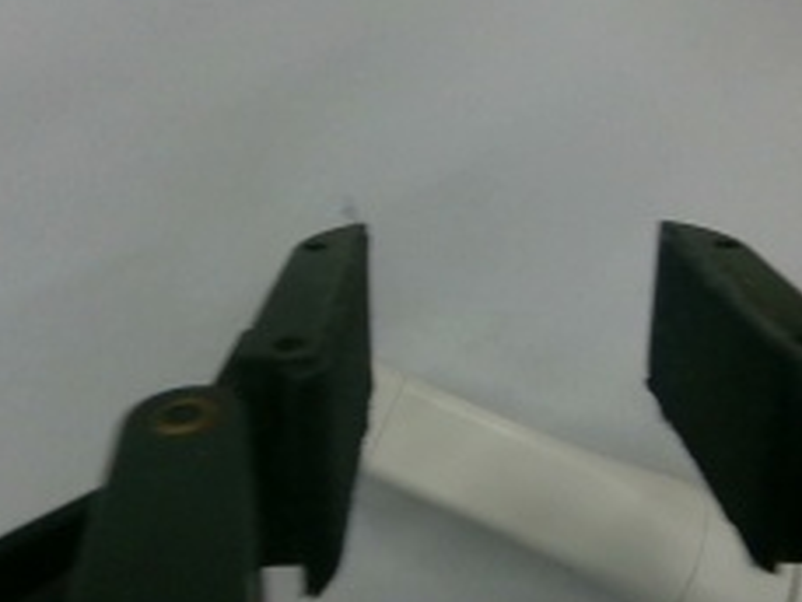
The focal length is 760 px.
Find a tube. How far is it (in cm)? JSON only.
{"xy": [551, 484], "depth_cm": 13.6}
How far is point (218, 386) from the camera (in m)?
0.073
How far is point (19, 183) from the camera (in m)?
0.169
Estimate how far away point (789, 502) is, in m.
0.074
